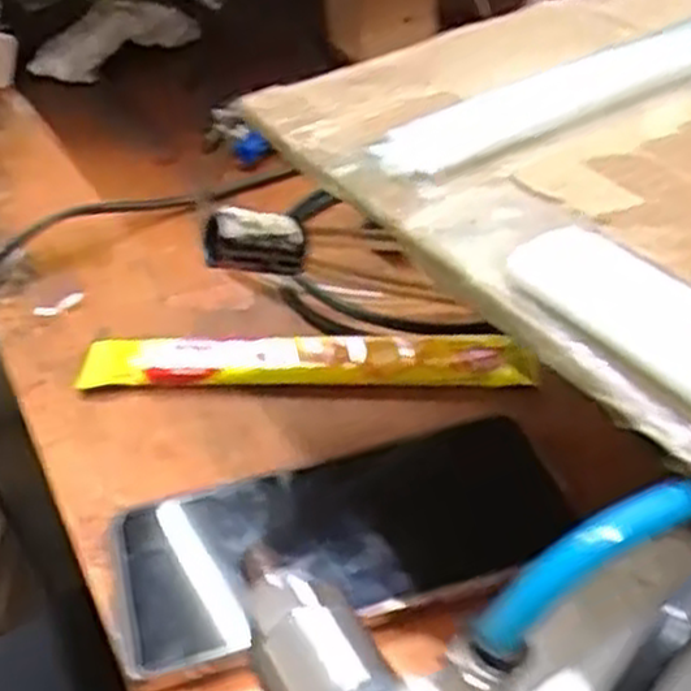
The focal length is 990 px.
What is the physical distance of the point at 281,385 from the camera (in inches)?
17.28

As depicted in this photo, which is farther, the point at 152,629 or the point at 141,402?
the point at 141,402

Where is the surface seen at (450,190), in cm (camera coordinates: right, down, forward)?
(3.3, -4.8, 30.7)

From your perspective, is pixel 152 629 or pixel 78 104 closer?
pixel 152 629

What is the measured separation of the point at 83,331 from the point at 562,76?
0.265m

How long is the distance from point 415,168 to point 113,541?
176 mm

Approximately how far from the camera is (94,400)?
17.48 inches

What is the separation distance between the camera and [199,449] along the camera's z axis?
16.44 inches

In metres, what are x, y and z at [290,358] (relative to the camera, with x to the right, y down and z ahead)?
(-0.024, 0.006, 0.439)

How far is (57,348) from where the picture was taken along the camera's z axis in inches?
18.71

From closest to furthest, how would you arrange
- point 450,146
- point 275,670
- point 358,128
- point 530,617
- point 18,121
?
point 530,617 → point 275,670 → point 450,146 → point 358,128 → point 18,121

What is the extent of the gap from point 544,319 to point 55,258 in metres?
0.362

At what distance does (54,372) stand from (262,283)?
4.33 inches

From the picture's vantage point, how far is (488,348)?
1.433 feet

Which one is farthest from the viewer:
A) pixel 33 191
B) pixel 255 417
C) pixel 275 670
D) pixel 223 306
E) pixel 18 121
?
pixel 18 121

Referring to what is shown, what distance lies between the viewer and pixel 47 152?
0.647 m

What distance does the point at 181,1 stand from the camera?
2.456 feet

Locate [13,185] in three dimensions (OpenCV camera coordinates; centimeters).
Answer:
(-20.8, -10.0, 61.8)

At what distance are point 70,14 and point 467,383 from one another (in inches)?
18.02

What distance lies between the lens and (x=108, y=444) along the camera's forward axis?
0.424m

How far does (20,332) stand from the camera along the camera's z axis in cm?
49.1

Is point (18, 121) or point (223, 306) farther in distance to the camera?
point (18, 121)

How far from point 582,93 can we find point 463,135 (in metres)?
0.046
